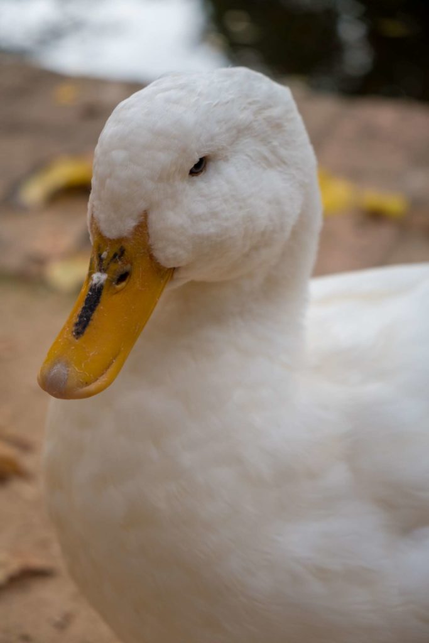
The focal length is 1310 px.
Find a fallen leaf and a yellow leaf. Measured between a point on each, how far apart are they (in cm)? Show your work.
Fallen leaf: at (358, 198), depth ≈ 72.8 cm
Yellow leaf: at (54, 180), depth ≈ 72.7 cm
Difference across the image ≈ 16.9 cm
Depth difference = 72.8 − 72.7 = 0.1 cm
Straight-line distance = √(difference across the image² + depth difference²) = √(16.9² + 0.1²) = 16.9 cm
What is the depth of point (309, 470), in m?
0.384
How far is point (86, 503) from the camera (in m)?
0.388
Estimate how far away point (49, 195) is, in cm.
72.4
